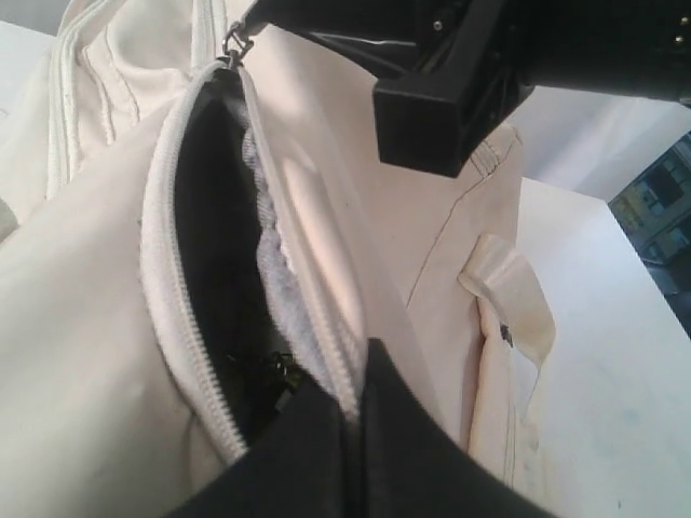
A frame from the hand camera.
(1) What distance separates point (366, 416) from the camera? [centimetres]
Solution: ~8.4 cm
(2) So how far away from us is point (642, 322) in this picture? [centimetres]
Solution: ~62.5 cm
(3) camera to point (608, 457) distance pls
[centimetres]
Solution: ~45.6 cm
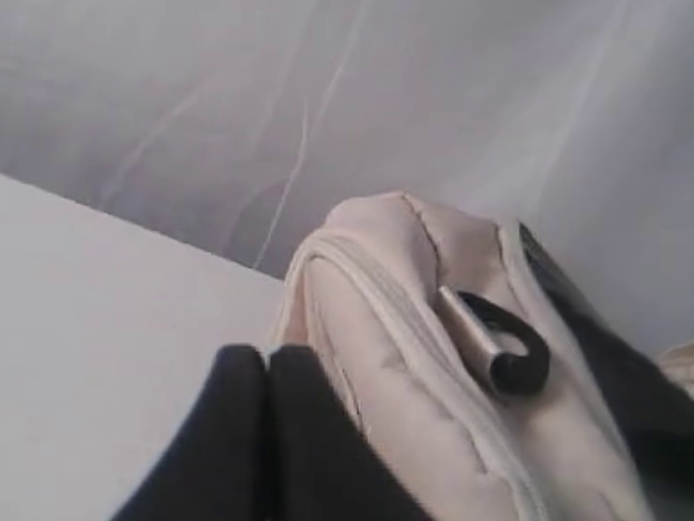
(4) What distance separates point (238, 49) from the camera? [centimetres]
Solution: ~75.5 cm
(5) So how far away from us is point (541, 466) in this picture? [centimetres]
Solution: ~26.3 cm
(6) camera to point (469, 384) distance pls
[centimetres]
Solution: ~25.9 cm
